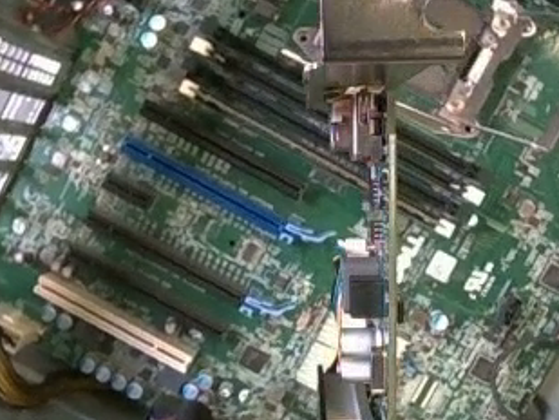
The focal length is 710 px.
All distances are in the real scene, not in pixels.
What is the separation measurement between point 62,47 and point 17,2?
0.110 feet

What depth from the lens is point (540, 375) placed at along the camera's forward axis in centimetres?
35.2

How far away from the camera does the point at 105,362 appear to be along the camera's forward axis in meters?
0.36

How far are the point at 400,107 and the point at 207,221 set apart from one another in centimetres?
11.1

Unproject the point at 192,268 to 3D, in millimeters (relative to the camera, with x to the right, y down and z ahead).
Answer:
(-42, 29, 352)

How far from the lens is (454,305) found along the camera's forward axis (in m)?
0.35

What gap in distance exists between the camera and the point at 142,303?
363mm

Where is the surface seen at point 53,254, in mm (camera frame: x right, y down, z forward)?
(-114, 23, 363)

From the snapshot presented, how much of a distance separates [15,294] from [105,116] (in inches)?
4.04

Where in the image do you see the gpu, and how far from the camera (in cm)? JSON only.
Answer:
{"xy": [371, 315], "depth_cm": 14.2}

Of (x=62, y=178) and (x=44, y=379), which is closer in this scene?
(x=44, y=379)

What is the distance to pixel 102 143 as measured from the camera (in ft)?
1.19

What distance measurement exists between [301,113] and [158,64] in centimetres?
7.5

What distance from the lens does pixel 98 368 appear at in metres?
0.36

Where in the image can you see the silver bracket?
(386, 17)

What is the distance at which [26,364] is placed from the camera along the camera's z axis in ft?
1.15

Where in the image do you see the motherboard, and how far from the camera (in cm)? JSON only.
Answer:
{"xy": [556, 96], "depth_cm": 34.5}

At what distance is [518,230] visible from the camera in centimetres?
34.9
